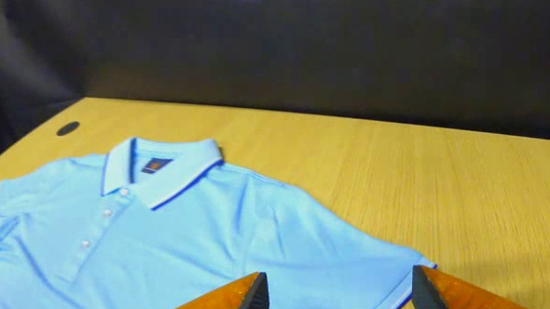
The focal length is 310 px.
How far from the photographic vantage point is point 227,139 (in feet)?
1.38

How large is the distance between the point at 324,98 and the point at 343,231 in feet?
0.80

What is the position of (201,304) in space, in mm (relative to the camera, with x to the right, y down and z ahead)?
(-36, 74, 112)

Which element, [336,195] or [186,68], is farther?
[186,68]

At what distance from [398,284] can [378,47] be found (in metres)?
0.32

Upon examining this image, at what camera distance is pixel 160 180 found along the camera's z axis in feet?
1.11

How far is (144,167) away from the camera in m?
0.38

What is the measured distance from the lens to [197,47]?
428 millimetres

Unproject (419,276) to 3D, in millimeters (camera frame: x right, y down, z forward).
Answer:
(71, 74, 128)

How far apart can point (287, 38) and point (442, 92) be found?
0.23m

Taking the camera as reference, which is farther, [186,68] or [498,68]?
[186,68]

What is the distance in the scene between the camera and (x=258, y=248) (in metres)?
0.25

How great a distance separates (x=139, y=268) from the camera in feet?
0.76

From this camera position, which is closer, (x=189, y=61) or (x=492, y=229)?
(x=492, y=229)

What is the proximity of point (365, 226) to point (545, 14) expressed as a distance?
38.2cm

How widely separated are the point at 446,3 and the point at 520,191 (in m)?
0.27

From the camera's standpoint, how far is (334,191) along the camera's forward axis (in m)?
0.30

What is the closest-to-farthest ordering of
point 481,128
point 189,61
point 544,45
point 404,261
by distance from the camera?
point 404,261
point 544,45
point 481,128
point 189,61

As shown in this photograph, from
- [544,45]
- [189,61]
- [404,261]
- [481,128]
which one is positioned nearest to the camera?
[404,261]

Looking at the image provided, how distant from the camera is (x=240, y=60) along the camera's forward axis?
16.73 inches

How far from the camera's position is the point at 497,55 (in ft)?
0.94

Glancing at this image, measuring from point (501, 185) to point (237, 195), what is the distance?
29.5cm

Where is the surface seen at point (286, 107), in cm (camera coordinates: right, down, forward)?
(1.7, -8.3, 45.9)
